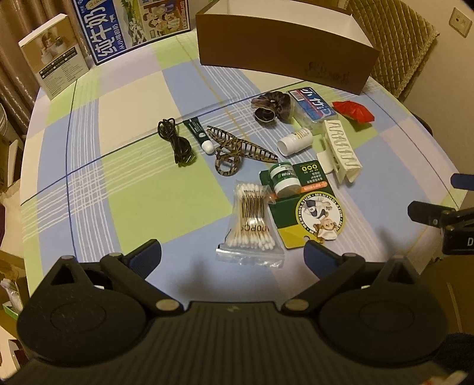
Question: If the green tube located at column 198, row 133 should be pushed toward the white pill bottle located at column 294, row 141, do the fingers go on its left or right side in the camera image?
Answer: left

Question: On the horizontal interval spanning the centers of the small jar located at column 285, row 180 and the green tube located at column 198, row 133, which end, right or left, is the small jar located at column 285, row 180 at?
Answer: right

